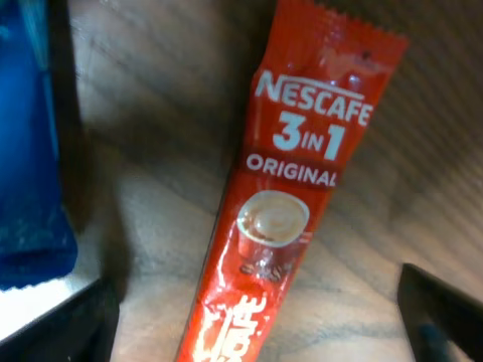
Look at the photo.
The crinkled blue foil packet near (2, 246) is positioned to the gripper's left.
